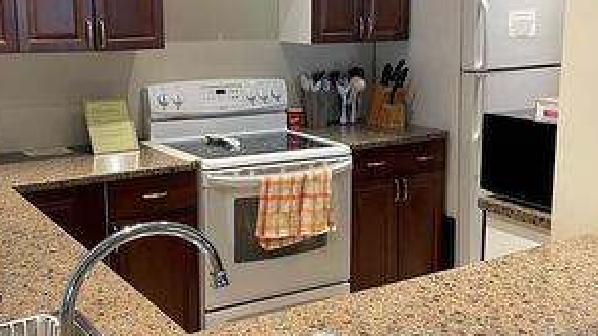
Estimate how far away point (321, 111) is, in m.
3.96
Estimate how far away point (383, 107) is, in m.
3.92
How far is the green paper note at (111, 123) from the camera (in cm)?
328.5
